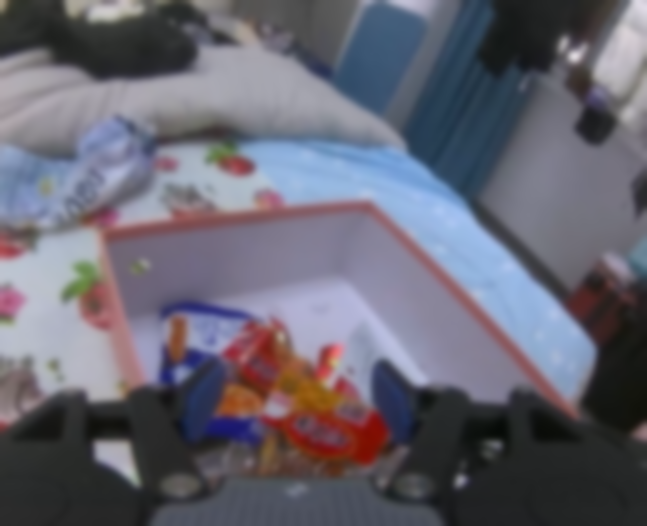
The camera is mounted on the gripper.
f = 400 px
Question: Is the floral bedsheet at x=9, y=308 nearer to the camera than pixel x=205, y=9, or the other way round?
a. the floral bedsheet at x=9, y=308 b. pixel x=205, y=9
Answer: a. the floral bedsheet at x=9, y=308

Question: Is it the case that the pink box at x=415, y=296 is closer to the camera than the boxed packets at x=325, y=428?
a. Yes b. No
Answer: b. No

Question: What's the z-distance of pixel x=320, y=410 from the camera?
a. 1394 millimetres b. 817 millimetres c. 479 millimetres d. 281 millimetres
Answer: d. 281 millimetres

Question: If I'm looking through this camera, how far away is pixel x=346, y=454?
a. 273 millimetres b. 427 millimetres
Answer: a. 273 millimetres

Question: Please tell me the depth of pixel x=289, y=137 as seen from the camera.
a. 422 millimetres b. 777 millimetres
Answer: b. 777 millimetres

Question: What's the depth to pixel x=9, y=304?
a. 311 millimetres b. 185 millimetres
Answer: a. 311 millimetres

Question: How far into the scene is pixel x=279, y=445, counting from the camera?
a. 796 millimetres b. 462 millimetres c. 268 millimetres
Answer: c. 268 millimetres

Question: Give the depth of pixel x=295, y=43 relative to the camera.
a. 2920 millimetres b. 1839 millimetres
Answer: b. 1839 millimetres

